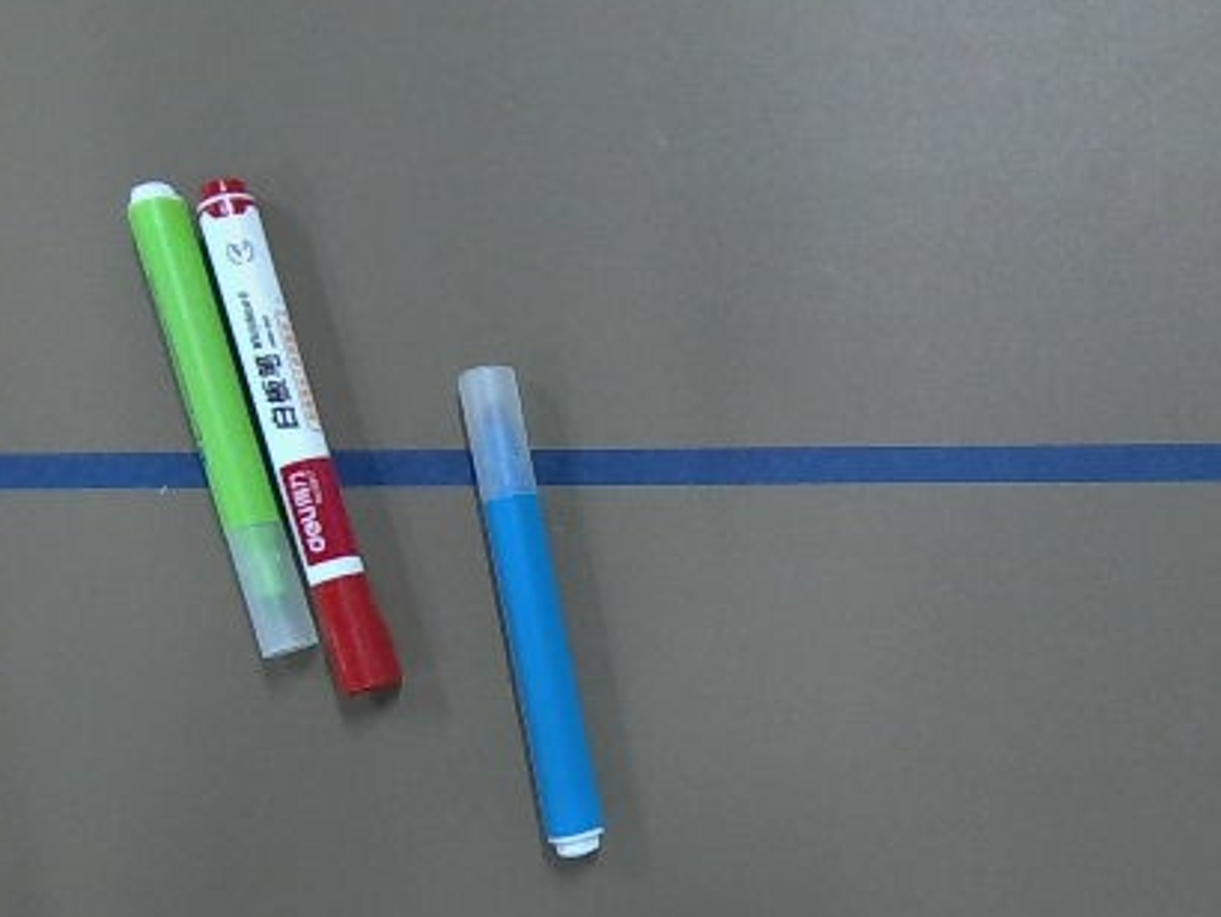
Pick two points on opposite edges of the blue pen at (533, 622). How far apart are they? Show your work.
True size ≈ 13.4 cm
Edge pixels: (482, 366), (580, 857)
Size in the image = √((580 − 482)² + (857 − 366)²) = 501 px
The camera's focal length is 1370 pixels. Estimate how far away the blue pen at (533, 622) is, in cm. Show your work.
Depth = focal length × true size ÷ size in the image = 1370 × 13.4 ÷ 501 = 36.6 cm
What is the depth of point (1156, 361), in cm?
37.3
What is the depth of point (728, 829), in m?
0.38
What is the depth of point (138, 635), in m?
0.39
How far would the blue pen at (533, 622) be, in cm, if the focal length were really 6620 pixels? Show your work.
Depth = focal length × true size ÷ size in the image = 6620 × 13.4 ÷ 501 = 177.1 cm
